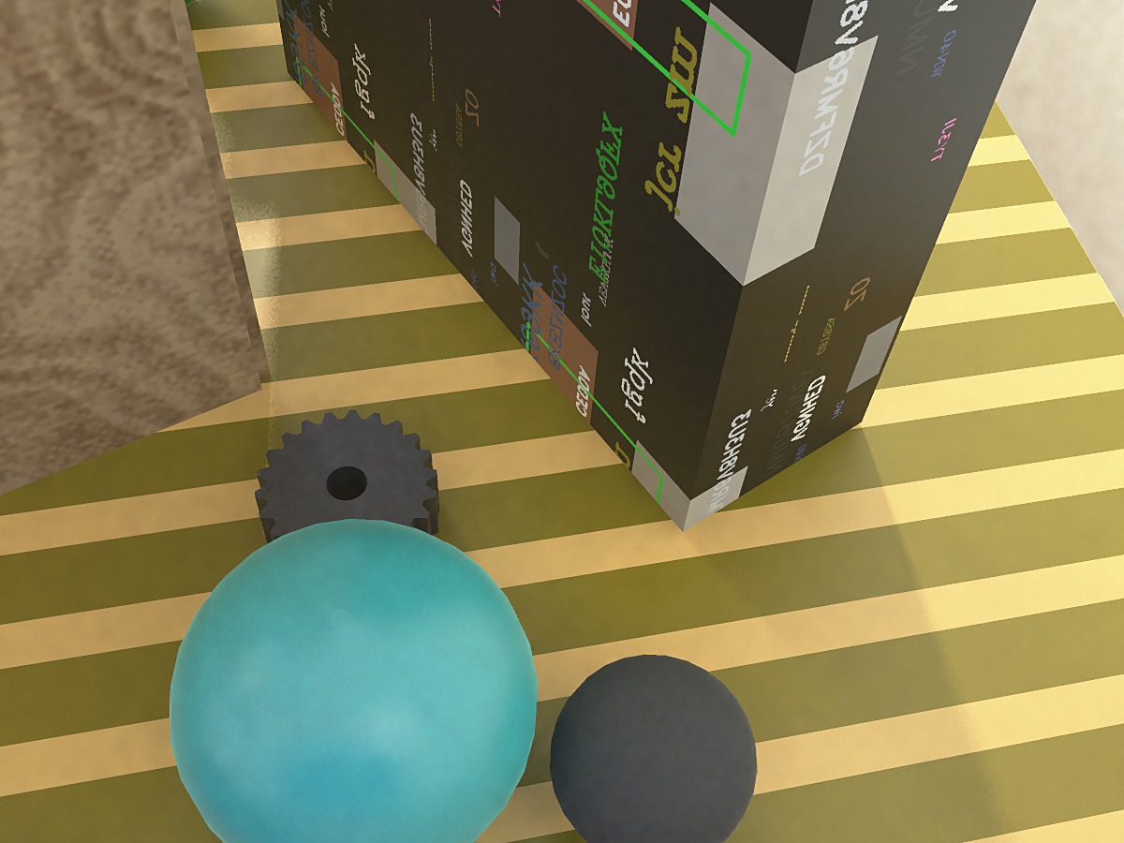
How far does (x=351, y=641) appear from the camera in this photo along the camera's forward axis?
20.6 centimetres

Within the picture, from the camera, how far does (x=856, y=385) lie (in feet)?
0.975

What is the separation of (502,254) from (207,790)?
0.149 metres

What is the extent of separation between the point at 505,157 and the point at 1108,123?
0.525 meters

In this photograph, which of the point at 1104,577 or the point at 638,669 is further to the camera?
the point at 1104,577

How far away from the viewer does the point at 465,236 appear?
32.5 cm

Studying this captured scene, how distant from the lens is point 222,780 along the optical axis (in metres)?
0.208

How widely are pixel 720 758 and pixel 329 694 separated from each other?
0.240 feet

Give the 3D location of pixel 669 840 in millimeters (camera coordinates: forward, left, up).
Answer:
(228, -19, -75)

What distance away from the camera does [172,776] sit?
259 millimetres

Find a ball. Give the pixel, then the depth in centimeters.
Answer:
(353,692), 20.3 centimeters

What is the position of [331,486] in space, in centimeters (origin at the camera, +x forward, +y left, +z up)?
(28.8, 5.2, -1.5)

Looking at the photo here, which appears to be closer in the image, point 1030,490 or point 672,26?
point 672,26

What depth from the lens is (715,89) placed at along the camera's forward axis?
0.678ft

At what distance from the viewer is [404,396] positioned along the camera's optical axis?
317mm

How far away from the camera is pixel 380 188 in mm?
359

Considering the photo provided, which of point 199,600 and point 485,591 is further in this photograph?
point 199,600

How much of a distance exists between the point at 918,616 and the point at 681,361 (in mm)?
85
